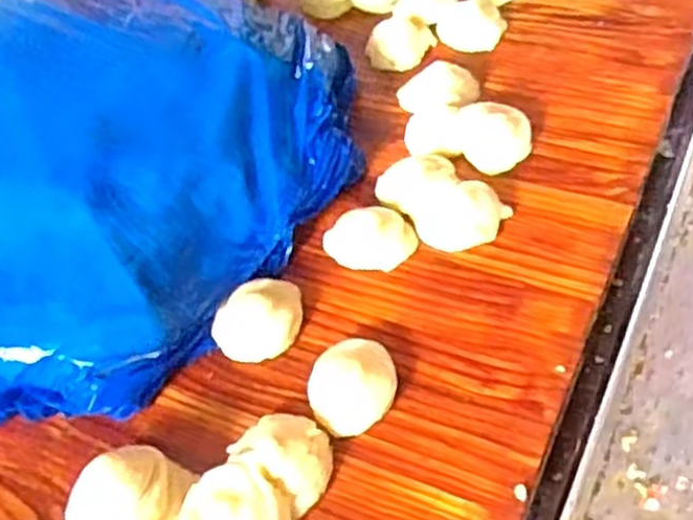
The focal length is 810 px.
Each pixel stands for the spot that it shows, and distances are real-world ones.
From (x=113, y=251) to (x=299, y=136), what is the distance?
0.733 ft

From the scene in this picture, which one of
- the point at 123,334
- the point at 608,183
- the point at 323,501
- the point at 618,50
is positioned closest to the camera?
the point at 323,501

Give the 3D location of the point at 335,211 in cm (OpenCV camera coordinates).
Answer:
(-1.1, -5.0, 84.4)

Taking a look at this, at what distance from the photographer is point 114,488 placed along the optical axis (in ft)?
2.11

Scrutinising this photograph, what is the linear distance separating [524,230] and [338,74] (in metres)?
0.31

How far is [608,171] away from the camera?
32.30 inches

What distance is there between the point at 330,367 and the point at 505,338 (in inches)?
6.18

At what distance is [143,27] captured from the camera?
93.1cm

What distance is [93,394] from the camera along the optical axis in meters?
0.72

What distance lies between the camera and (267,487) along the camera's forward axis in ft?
2.08

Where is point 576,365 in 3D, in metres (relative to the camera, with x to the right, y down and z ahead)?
(0.197, 0.091, 0.690)

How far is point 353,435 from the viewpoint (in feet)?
2.23

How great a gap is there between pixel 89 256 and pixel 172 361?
0.12 m

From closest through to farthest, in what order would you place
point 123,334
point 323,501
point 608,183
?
point 323,501 < point 123,334 < point 608,183

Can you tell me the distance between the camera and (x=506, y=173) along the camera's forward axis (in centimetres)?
84.8

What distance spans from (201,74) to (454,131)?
0.904ft

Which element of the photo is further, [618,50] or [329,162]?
[618,50]

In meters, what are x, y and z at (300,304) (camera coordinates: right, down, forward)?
(-0.043, 0.042, 0.769)

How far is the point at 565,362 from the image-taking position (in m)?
0.69

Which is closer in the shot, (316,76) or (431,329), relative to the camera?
(431,329)

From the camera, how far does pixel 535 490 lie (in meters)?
0.64

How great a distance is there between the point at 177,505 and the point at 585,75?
2.072 feet

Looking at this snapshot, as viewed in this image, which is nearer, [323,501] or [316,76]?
[323,501]
